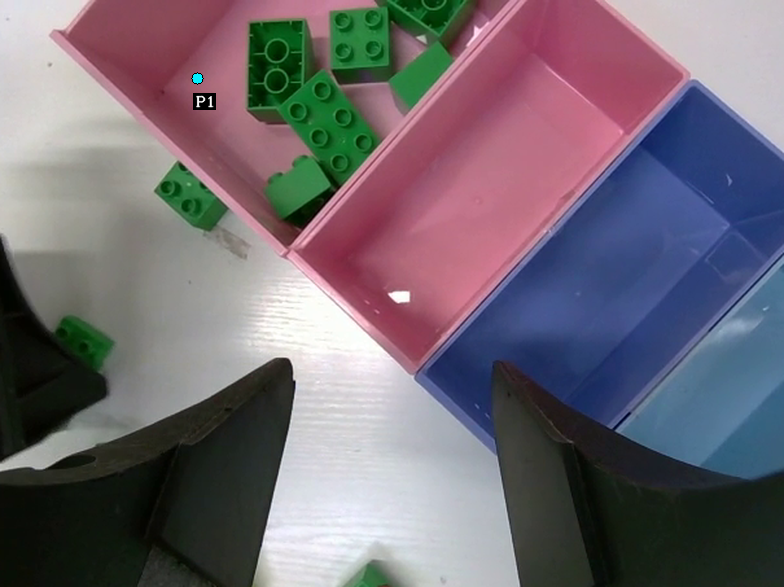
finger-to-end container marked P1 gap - 23.9 cm
